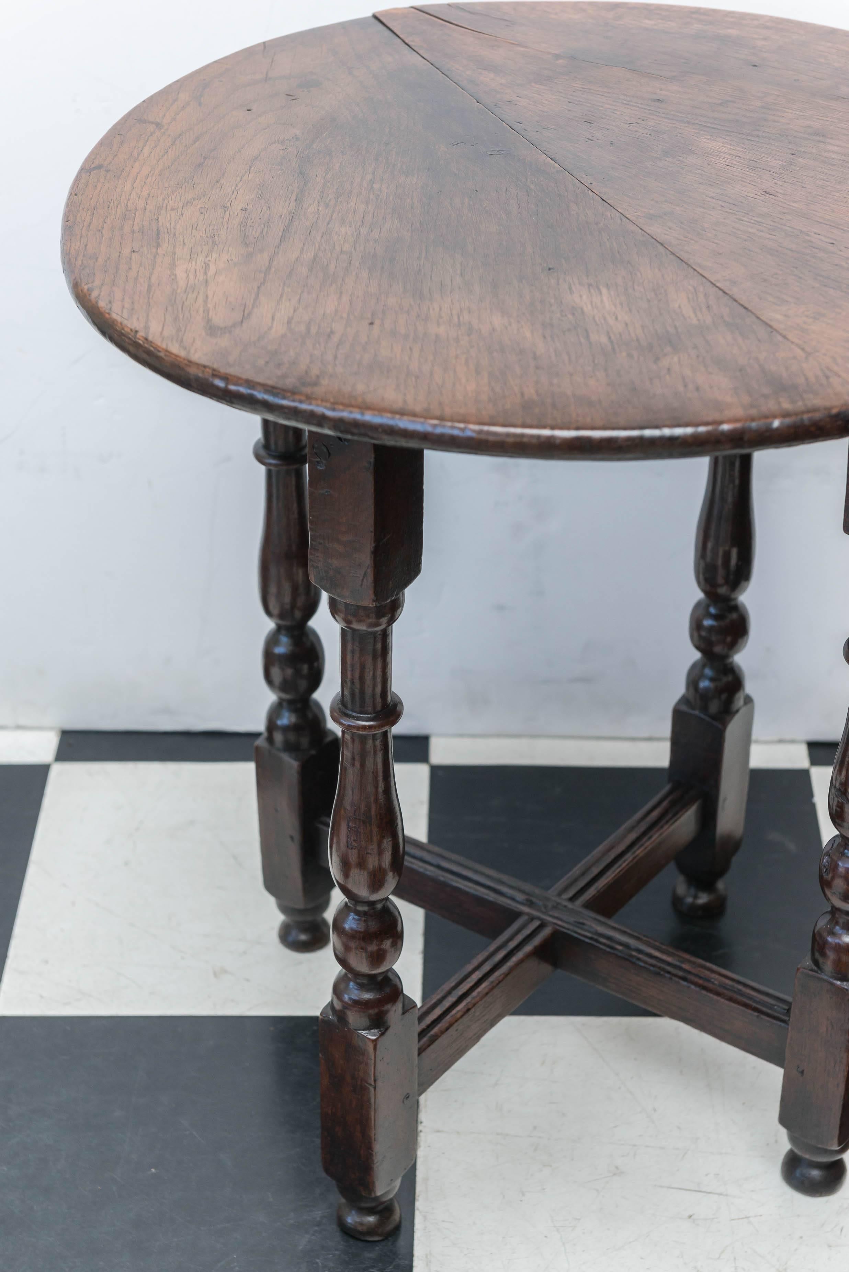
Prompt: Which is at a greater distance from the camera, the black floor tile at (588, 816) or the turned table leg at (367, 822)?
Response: The black floor tile is further away.

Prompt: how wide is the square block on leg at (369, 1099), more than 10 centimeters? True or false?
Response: false

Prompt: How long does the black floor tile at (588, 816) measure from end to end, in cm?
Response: I make the black floor tile at (588, 816) about 32.0 centimeters.

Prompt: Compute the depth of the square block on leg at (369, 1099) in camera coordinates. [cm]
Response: 143.7 centimeters, roughly.

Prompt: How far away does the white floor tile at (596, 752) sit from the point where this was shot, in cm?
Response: It's about 200.4 centimeters away.

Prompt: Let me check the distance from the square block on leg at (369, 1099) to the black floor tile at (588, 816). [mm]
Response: Straight line: 516 millimeters.

